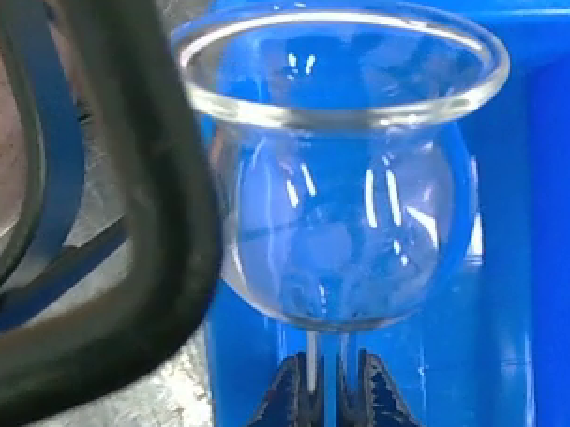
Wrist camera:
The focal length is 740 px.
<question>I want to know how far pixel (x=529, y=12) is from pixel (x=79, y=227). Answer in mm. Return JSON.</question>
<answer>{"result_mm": 145}</answer>
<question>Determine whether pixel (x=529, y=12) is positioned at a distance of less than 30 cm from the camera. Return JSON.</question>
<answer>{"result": true}</answer>
